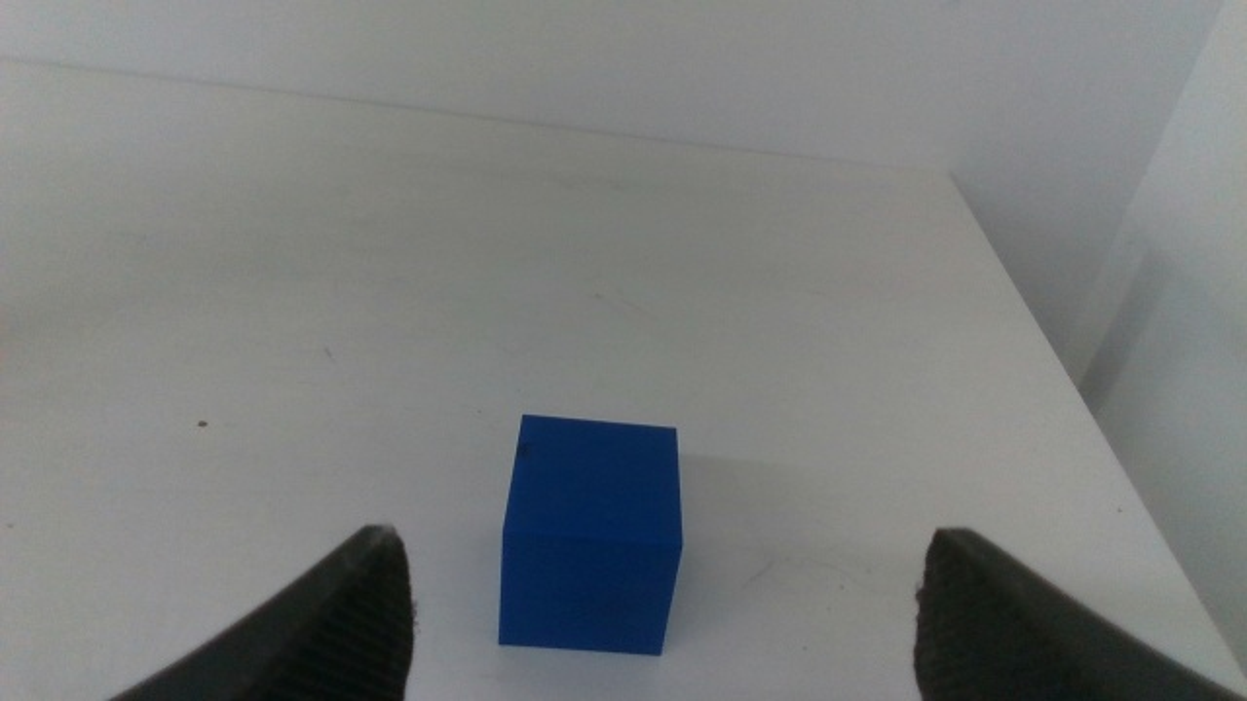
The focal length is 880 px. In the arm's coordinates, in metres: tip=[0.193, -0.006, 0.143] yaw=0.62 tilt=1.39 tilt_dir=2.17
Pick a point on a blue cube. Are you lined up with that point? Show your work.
Blue cube: pixel (591, 528)
Where the gripper would land if it went straight down: below the picture
Offset right in the picture ≈ -0.007 m
Offset up in the picture ≈ 0.097 m
Picture right, in the arm's axes = (cos(yaw), sin(yaw)) = (cos(0.62), sin(0.62)) = (0.814, 0.581)
Picture up, in the arm's axes = (-sin(yaw), cos(yaw)) = (-0.581, 0.814)
Move = offset right · picture right + offset up · picture up = -0.007 · (0.814, 0.581) + 0.097 · (-0.581, 0.814) = (-0.062, 0.075) m
Target = tip + move = (0.193, -0.006) + (-0.062, 0.075) = (0.131, 0.069) m
Length of the move = √((-0.062)² + 0.075²) = 0.097 m
Lined up (within 0.02 m)? 0.097 ≥ 0.02, so no
